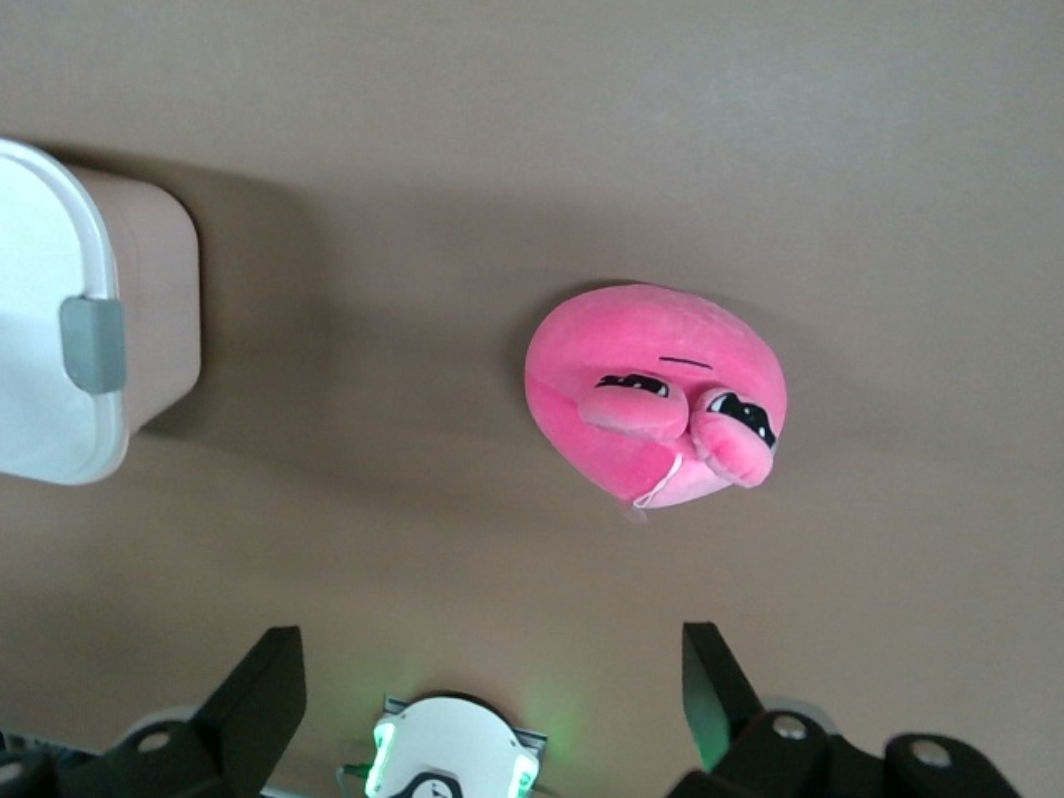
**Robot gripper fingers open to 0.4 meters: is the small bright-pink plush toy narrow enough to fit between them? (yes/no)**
yes

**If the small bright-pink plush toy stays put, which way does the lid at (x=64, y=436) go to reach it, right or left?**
right

